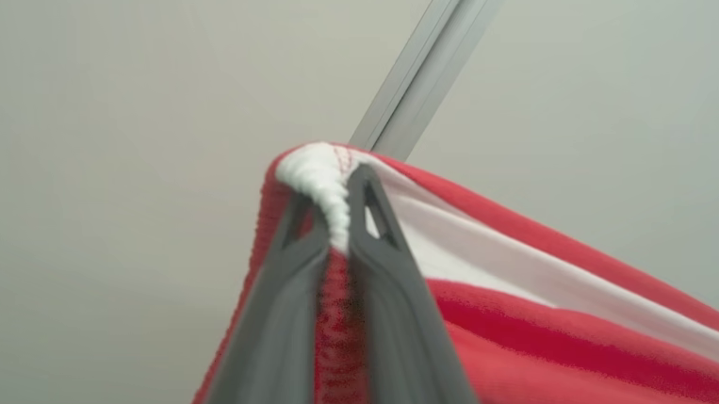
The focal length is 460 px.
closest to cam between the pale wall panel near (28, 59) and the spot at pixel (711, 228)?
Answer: pale wall panel near (28, 59)
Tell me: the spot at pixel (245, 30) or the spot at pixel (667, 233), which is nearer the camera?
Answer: spot at pixel (245, 30)
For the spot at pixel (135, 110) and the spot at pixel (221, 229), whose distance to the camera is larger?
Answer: spot at pixel (221, 229)
